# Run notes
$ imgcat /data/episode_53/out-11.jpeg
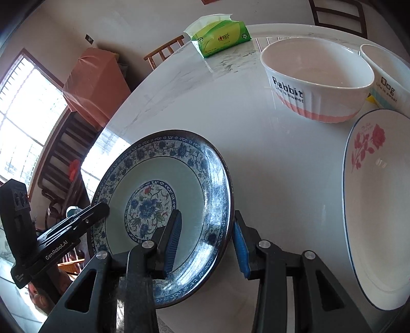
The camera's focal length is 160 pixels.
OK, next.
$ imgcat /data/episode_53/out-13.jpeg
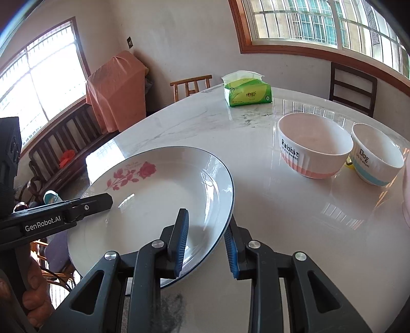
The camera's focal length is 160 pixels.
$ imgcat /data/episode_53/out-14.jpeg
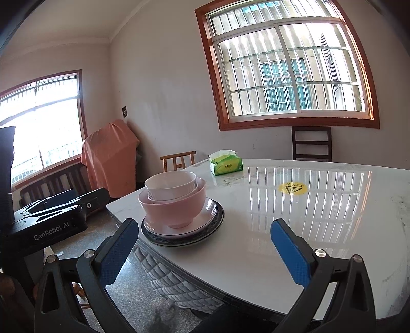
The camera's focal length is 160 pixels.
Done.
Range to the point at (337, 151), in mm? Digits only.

906

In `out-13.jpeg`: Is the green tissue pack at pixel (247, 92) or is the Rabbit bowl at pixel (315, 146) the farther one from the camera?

green tissue pack

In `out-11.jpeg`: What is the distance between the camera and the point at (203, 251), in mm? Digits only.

105

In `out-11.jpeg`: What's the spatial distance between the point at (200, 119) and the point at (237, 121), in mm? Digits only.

54

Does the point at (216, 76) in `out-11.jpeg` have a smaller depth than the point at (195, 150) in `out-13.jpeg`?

No

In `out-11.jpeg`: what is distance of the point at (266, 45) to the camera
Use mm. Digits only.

224

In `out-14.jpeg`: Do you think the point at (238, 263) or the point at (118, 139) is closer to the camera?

point at (238, 263)

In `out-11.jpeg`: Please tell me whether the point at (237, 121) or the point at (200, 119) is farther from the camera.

point at (200, 119)

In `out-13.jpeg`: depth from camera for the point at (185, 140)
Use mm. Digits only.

332

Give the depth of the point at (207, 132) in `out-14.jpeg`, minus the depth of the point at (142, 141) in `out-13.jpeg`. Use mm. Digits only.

1217

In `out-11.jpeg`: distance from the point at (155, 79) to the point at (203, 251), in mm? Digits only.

453

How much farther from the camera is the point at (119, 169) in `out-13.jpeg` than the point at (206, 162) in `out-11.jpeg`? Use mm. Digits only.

51

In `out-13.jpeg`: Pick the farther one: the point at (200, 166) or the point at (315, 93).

point at (315, 93)

